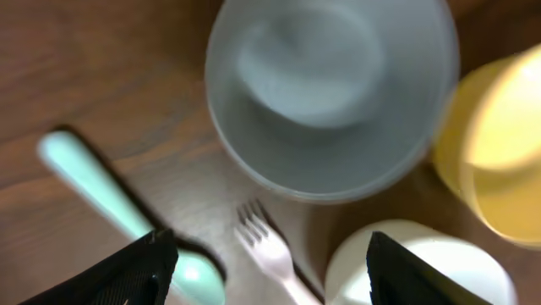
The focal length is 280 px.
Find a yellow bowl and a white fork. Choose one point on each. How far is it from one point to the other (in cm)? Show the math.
Yellow bowl: at (499, 160), depth ≈ 19.7 cm
White fork: at (270, 246), depth ≈ 19.5 cm
Gap in the image plane ≈ 17.6 cm
Depth gap = 19.7 - 19.5 = 0.2 cm
Total distance = √(gap in the image plane² + depth gap²) = √(17.6² + 0.2²) = 17.6 cm
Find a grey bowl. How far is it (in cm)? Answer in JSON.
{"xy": [325, 93], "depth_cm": 17.4}
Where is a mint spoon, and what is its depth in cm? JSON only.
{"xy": [117, 208], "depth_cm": 17.5}
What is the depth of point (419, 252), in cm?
16.0
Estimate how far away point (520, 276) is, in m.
0.22
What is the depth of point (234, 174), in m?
0.18
